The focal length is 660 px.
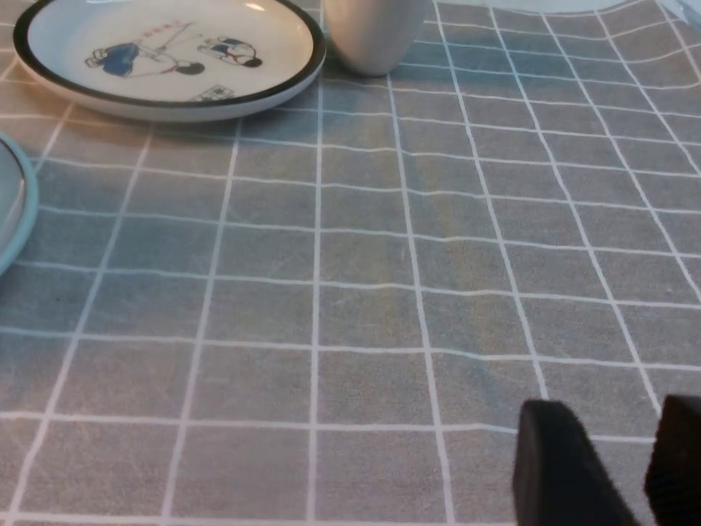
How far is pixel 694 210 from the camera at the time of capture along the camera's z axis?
384 mm

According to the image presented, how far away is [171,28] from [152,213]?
0.186m

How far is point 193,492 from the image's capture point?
23.1cm

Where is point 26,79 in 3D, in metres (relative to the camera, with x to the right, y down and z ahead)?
(-0.196, -0.111, 0.413)

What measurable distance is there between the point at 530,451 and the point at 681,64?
518mm

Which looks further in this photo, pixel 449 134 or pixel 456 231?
pixel 449 134

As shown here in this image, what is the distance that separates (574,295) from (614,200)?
0.303 feet

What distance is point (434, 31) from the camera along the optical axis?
0.533 meters

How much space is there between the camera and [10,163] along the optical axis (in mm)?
321

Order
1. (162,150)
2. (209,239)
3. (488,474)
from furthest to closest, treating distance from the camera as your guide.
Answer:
(162,150), (209,239), (488,474)

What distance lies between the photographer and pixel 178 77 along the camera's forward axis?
1.386ft

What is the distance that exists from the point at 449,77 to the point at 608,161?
131 mm

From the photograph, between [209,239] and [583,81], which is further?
[583,81]

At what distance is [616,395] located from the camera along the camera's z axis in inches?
11.01

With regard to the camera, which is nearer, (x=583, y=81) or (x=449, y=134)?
(x=449, y=134)

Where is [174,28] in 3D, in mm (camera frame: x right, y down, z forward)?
(-121, -160, 463)

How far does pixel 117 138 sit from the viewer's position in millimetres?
382

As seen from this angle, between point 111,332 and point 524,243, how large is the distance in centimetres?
20.8

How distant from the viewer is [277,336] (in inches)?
11.28

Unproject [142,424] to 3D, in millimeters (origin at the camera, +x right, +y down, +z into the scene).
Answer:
(-77, 60, 249)

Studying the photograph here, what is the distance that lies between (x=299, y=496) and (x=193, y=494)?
37 mm

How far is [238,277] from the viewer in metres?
0.310

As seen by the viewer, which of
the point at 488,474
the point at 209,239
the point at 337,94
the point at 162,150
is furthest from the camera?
the point at 337,94
